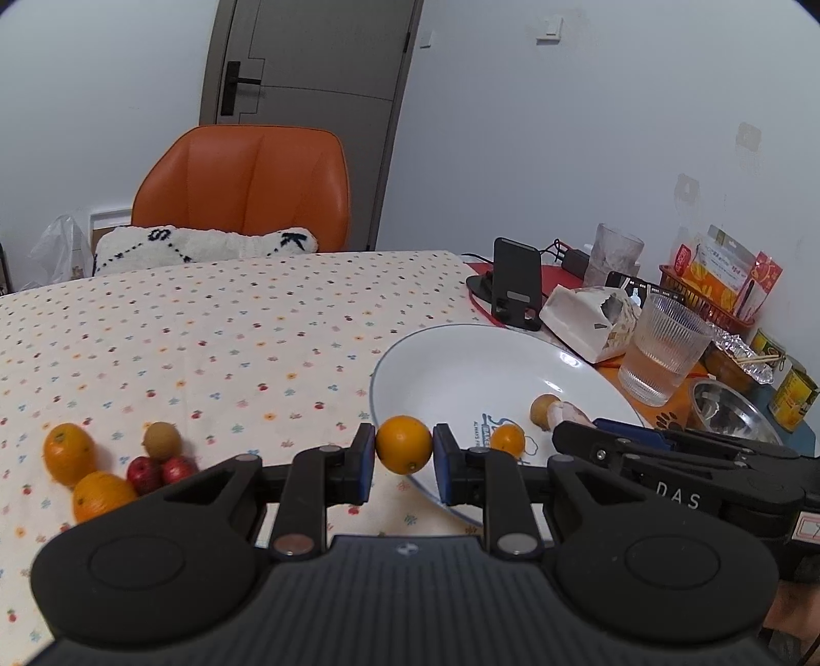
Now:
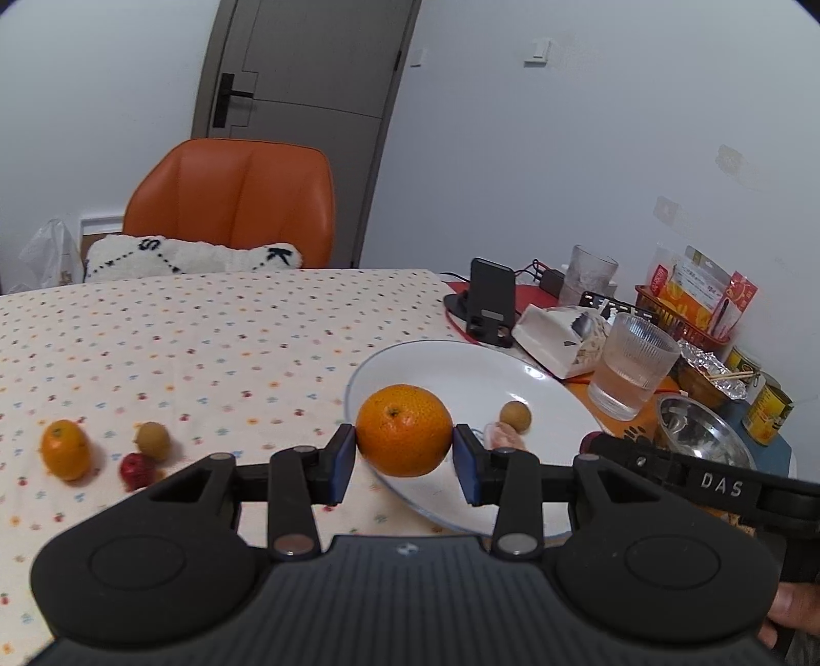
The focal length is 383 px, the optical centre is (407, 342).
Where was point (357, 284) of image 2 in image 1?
[377, 267]
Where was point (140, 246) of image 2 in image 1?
[149, 237]
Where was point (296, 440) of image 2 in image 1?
[318, 437]
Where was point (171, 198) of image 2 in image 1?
[181, 187]
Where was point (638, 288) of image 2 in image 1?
[662, 268]
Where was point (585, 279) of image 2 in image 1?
[610, 259]
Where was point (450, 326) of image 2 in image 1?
[475, 309]
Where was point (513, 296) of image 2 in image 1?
[539, 277]
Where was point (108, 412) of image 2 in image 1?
[115, 411]
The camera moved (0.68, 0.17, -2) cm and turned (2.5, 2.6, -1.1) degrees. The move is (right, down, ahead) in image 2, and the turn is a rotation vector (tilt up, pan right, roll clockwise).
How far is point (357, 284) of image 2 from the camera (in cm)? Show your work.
In image 1: (377, 267)
Lens distortion: small
Without the rotation = (377, 267) rotated by (-2.5, -2.6, 1.1) degrees = (361, 283)
Parallax in x = 361 - 357 = 4 px, too small to triangulate
Estimated depth ≈ 51.1 cm
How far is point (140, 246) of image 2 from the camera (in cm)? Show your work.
In image 1: (149, 237)
Lens distortion: too large to triangulate
Estimated depth ≈ 58.5 cm
